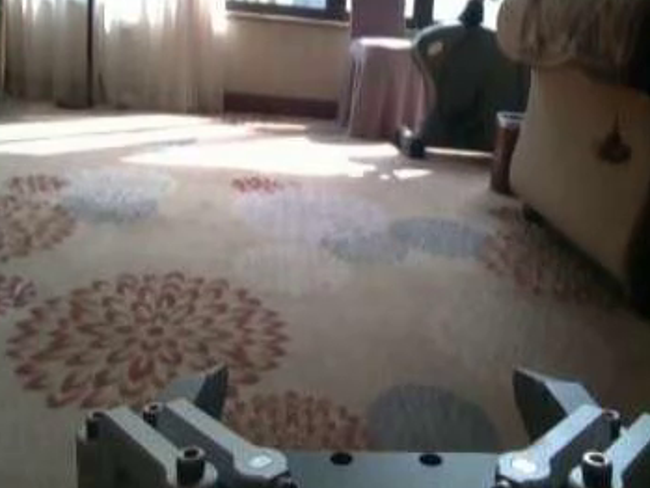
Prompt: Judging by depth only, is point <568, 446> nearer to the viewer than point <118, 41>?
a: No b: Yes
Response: b

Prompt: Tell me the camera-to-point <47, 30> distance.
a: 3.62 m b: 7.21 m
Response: a

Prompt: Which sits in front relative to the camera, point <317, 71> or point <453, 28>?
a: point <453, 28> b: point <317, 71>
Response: a

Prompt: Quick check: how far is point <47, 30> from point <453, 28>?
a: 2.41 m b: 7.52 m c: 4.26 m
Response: a

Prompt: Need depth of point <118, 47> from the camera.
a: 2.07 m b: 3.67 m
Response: b

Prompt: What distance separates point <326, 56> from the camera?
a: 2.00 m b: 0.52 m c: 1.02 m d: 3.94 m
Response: d

